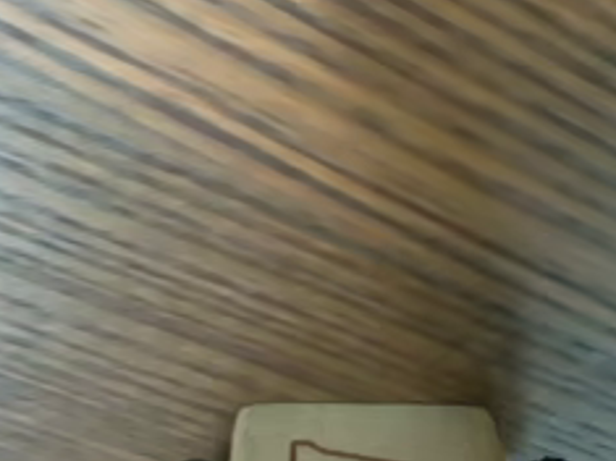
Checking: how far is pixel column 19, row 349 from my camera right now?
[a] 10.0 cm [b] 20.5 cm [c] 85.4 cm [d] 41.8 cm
[a]
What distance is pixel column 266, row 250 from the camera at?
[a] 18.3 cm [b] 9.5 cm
[b]
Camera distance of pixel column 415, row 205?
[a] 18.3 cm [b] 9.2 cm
[b]
